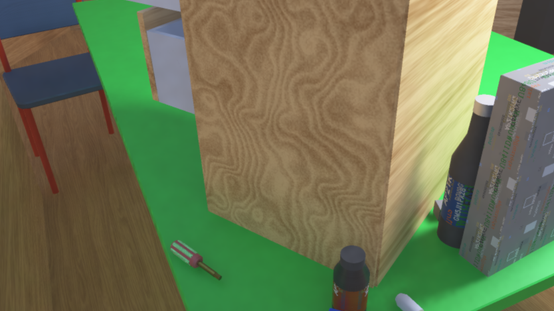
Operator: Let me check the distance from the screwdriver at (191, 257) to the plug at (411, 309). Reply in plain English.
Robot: The distance from the screwdriver at (191, 257) to the plug at (411, 309) is 0.307 m.
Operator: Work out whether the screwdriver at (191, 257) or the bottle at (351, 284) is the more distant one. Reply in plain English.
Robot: Between the screwdriver at (191, 257) and the bottle at (351, 284), the greater distance from the camera belongs to the screwdriver.
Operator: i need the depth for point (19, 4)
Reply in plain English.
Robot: Along the camera's viewing axis, point (19, 4) is 2.194 m out.
